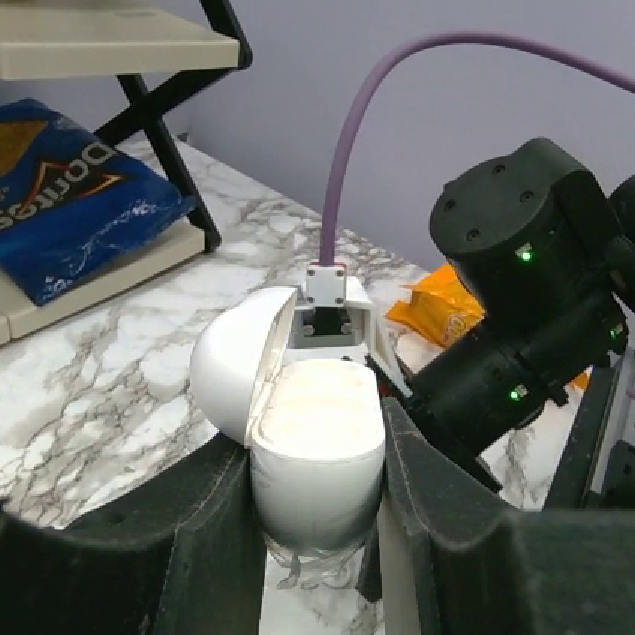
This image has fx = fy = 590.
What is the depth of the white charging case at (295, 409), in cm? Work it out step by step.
Real size ≈ 4.7 cm
Edges: (239, 305), (365, 537)
Size in pixels = √((365 - 239)² + (537 - 305)²) = 264 px
Distance = focal length · real size / size in pixels = 590 · 4.7 / 264 = 10.5 cm
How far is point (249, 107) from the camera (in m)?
0.880
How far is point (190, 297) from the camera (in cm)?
60.1
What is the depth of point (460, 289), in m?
0.636
